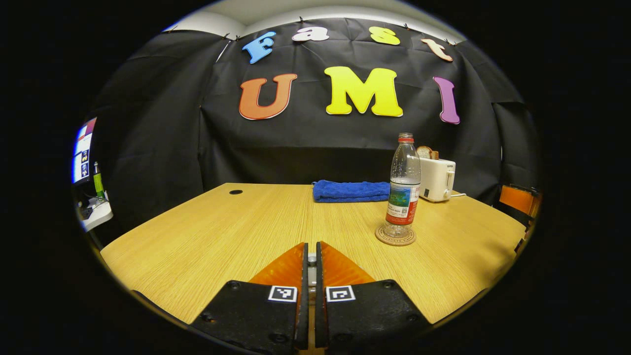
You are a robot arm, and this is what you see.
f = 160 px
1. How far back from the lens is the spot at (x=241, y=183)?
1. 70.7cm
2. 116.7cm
1.
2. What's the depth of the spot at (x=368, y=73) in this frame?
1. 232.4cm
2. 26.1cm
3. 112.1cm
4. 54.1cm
4.
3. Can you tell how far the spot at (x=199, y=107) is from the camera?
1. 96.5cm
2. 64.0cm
2.
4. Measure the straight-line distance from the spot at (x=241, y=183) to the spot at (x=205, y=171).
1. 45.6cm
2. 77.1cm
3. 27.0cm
3.
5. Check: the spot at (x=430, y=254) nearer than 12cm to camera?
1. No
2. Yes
1.
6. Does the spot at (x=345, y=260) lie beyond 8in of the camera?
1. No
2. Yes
1.
